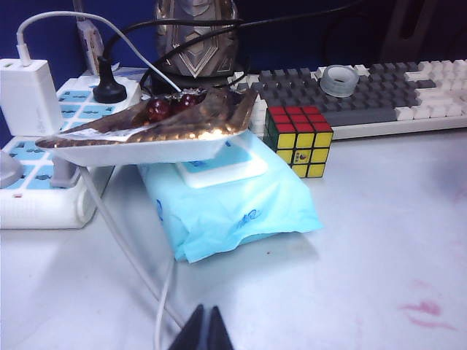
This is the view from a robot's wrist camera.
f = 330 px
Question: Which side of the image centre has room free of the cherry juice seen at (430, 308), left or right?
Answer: left

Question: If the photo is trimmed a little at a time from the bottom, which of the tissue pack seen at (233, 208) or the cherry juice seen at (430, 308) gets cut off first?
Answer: the cherry juice

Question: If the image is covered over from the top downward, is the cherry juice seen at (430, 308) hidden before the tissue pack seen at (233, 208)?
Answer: no

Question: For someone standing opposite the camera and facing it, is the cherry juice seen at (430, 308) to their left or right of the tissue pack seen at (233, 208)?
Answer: left

